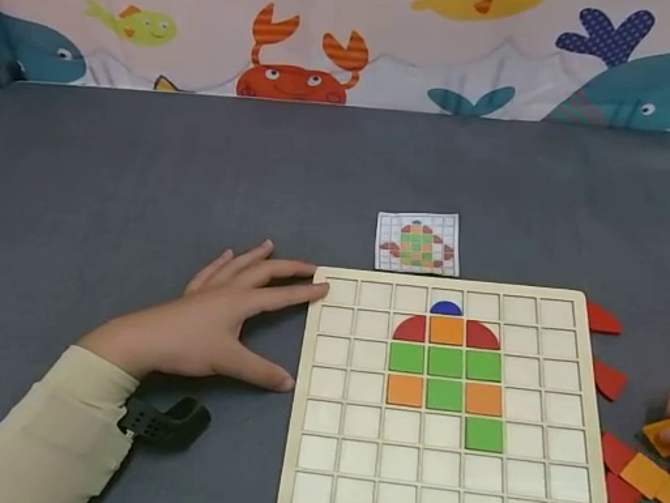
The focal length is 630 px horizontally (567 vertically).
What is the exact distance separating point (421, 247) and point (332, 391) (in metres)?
0.16

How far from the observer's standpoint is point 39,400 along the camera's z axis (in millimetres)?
382

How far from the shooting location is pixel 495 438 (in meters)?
0.46

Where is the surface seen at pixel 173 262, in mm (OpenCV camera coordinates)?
(-142, 11, 548)

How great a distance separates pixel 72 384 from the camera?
0.39 metres

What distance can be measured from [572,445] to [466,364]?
0.10 meters

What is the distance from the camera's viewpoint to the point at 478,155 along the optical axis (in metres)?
0.61

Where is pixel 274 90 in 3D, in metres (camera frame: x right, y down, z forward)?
(-0.063, -0.182, 0.650)

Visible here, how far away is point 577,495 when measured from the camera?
43.4 centimetres

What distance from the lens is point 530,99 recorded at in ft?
2.06

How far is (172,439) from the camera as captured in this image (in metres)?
0.44

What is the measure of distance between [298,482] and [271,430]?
0.149 ft

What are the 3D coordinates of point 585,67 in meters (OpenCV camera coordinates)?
(0.224, -0.183, 0.587)

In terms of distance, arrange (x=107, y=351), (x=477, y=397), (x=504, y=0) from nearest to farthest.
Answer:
(x=107, y=351) < (x=477, y=397) < (x=504, y=0)

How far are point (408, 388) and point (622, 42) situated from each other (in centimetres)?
37.7

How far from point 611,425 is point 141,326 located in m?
0.34

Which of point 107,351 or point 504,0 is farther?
point 504,0

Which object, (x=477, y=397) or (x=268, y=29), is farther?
(x=268, y=29)

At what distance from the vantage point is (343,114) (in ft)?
2.13

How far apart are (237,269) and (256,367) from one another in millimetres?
104

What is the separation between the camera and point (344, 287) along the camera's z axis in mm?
525

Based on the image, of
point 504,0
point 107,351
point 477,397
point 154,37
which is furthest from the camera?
point 154,37
